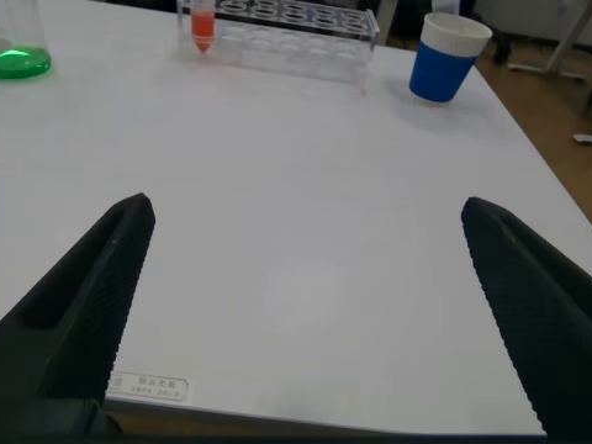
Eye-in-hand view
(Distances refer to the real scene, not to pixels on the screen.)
direct distance the point at (x=300, y=366)–the point at (x=73, y=163): 0.252 m
camera range to the point at (x=223, y=125): 0.408 m
proximity winner the point at (x=369, y=228) vs the point at (x=321, y=127): The point at (x=369, y=228)
the point at (x=154, y=370) or the point at (x=78, y=159) in front: The point at (x=154, y=370)
